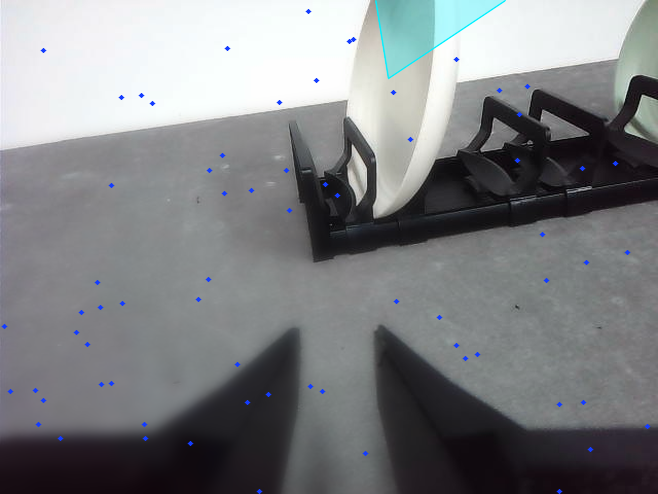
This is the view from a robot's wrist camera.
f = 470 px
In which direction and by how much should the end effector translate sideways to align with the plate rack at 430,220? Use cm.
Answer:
Right by 7.5 cm
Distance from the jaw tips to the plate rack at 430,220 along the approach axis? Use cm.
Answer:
23.9 cm
